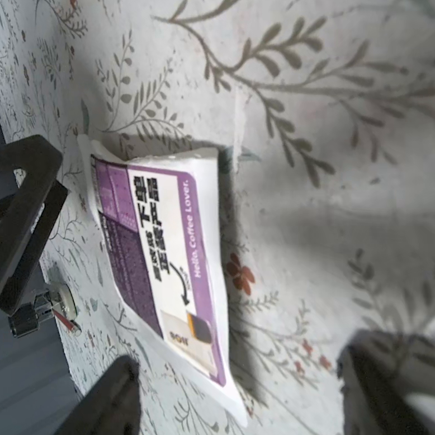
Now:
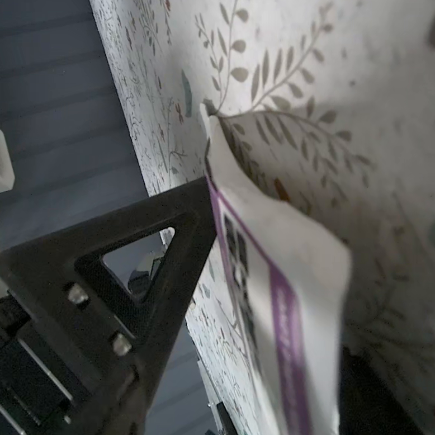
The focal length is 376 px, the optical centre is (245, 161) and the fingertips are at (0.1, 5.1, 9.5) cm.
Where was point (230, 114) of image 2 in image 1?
[119, 127]
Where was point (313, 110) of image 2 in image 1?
[166, 114]
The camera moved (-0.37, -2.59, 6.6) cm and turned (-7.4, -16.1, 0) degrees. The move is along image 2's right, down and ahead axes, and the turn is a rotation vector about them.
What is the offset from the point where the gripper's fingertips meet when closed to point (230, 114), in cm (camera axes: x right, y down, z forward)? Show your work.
Match in image 1: (119, 127)
Lens distortion: small
Corrected for the turn = (119, 127) rotated by (7.4, 16.1, 0) degrees = (228, 80)
Parallax in y = 80 - 114 = -34 px
Pixels from centre = 80 - 161 = -81 px
Depth = (focal length · move down - pixels from centre · move ahead) / parallax = (376 · (-2.59) - (-81) · 6.6) / (-34) = (-973.84 - (-534.6)) / (-34) = -439.24 / (-34) = 12.9 cm
Right of the camera = (x - centre x) · depth / focal length = (230 - 245) · 12.9 / 376 = -0.5 cm
Down from the camera = (y - centre y) · depth / focal length = (114 - 161) · 12.9 / 376 = -1.6 cm
From the fingertips = (right, down, depth) - fingertips = (-0.5, -1.6, 12.9) - (0.1, 5.1, 9.5) = (-0.6, -6.7, 3.4) cm
Would closing now pinch that exact spot? no
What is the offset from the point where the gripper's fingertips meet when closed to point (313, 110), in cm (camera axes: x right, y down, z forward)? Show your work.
Match in image 1: (166, 114)
Lens distortion: small
Corrected for the turn = (166, 114) rotated by (7.4, 16.1, 0) degrees = (272, 65)
Parallax in y = 65 - 110 = -45 px
Pixels from centre = 65 - 161 = -96 px
Depth = (focal length · move down - pixels from centre · move ahead) / parallax = (376 · (-2.59) - (-96) · 6.6) / (-45) = (-973.84 - (-633.6)) / (-45) = -340.24 / (-45) = 7.6 cm
Right of the camera = (x - centre x) · depth / focal length = (313 - 245) · 7.6 / 376 = 1.4 cm
Down from the camera = (y - centre y) · depth / focal length = (110 - 161) · 7.6 / 376 = -1.0 cm
From the fingertips = (right, down, depth) - fingertips = (1.4, -1.0, 7.6) - (0.1, 5.1, 9.5) = (1.3, -6.1, -1.9) cm
Would closing now pinch that exact spot? no
